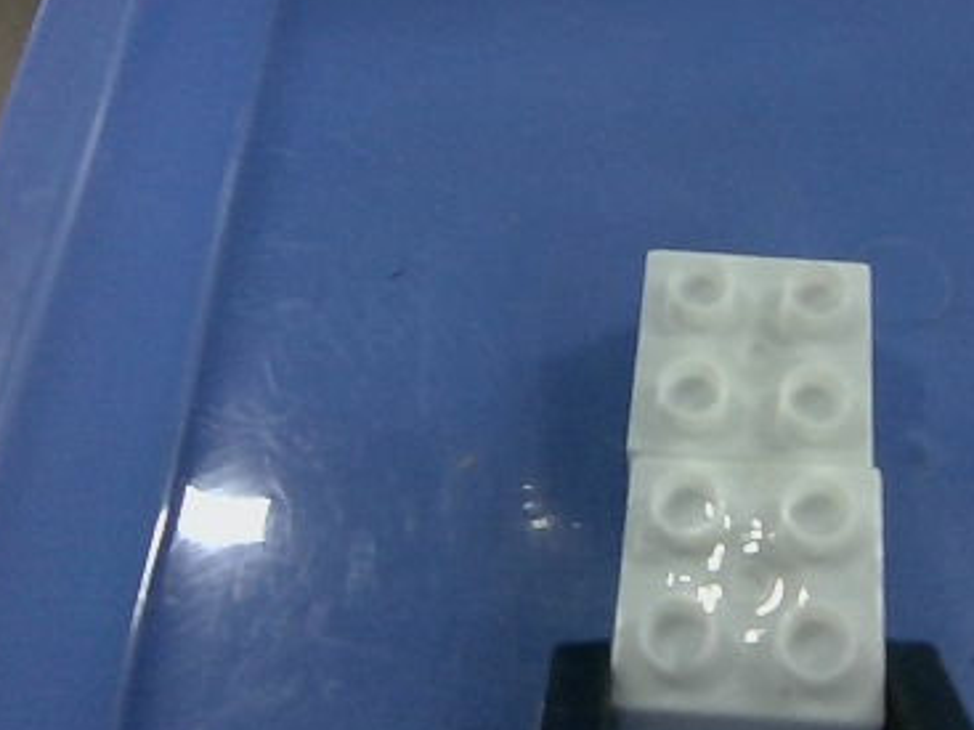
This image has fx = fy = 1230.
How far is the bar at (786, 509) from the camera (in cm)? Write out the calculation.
Actual size ≈ 3.1 cm
Edge pixels: (628, 498), (882, 516)
Size in pixels = √((882 − 628)² + (516 − 498)²) = 255 px
Distance from the camera = focal length × actual size / size in pixels = 1230 × 3.1 / 255 = 15.0 cm
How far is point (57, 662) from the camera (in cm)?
15.6
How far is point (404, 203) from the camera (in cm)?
20.4
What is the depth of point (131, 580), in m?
0.169
